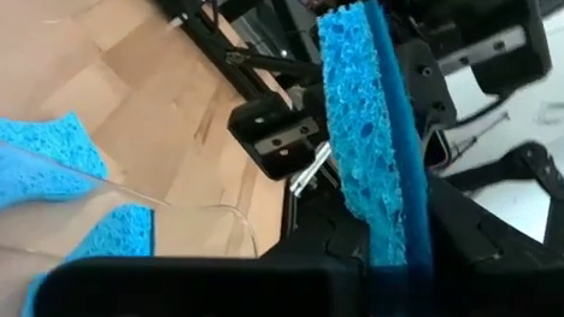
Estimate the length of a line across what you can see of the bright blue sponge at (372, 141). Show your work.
Real size ≈ 1.7 cm
Edge pixels: (333, 152), (414, 131)
Size in pixels = √((414 - 333)² + (152 - 131)²) = 84 px
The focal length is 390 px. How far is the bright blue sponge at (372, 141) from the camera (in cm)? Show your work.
Depth = focal length · real size / size in pixels = 390 · 1.7 / 84 = 7.9 cm
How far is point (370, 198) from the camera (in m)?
0.074
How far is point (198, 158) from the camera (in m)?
0.501
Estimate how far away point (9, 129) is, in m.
0.285
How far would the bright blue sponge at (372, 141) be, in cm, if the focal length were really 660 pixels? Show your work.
Depth = focal length · real size / size in pixels = 660 · 1.7 / 84 = 13.4 cm
